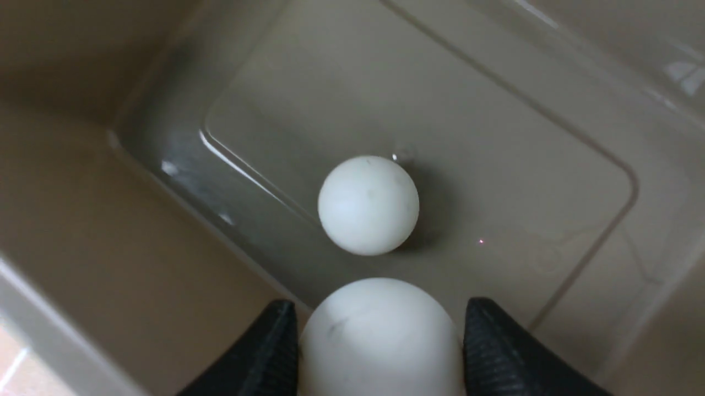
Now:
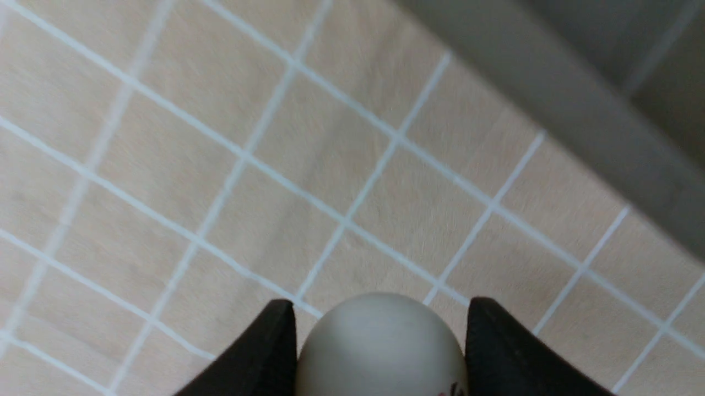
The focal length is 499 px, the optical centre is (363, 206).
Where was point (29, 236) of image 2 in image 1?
out of view
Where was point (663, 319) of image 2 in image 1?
out of view
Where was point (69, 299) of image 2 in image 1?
out of view
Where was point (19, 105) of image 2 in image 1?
out of view
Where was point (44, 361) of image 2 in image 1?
out of view
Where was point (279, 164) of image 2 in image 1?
out of view
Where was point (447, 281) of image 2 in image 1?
out of view
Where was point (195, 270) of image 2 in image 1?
out of view
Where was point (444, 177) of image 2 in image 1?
out of view
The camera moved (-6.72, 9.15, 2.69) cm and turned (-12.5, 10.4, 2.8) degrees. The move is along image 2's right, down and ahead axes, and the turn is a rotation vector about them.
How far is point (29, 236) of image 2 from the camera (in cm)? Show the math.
In image 1: out of view, so can't triangulate
Depth ≈ 20.1 cm
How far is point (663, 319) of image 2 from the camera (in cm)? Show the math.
In image 1: out of view, so can't triangulate
Depth ≈ 22.1 cm
